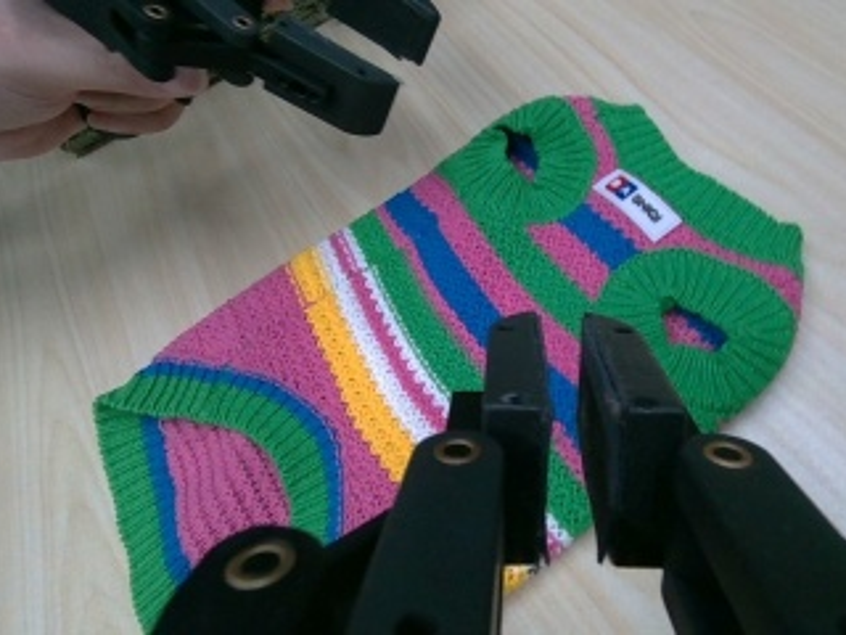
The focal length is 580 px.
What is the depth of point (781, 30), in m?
0.269
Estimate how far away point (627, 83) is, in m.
0.272
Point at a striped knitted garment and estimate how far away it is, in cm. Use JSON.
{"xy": [561, 223], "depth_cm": 23.4}
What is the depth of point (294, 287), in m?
0.243
